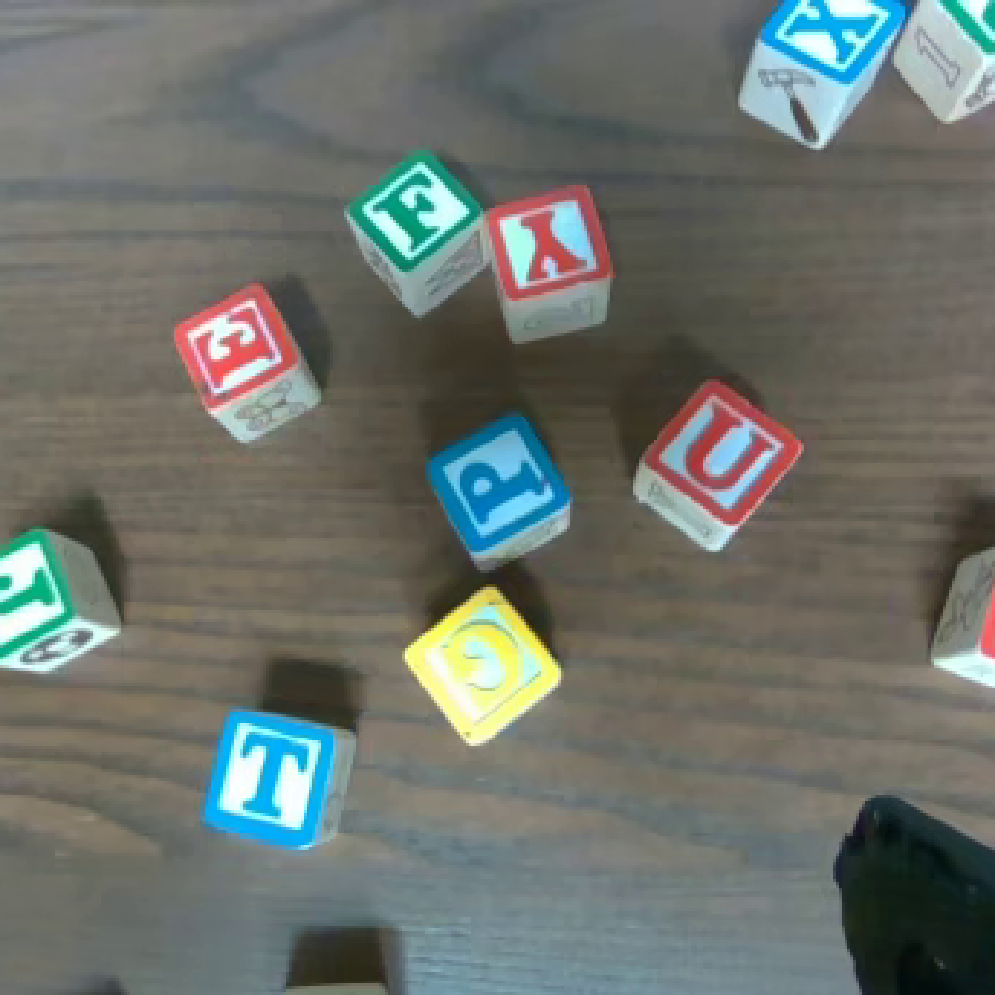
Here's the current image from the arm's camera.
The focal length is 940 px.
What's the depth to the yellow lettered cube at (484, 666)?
It's about 237 millimeters away.
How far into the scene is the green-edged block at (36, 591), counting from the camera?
Maybe 262 millimeters.
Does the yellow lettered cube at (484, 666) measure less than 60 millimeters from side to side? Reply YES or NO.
YES.
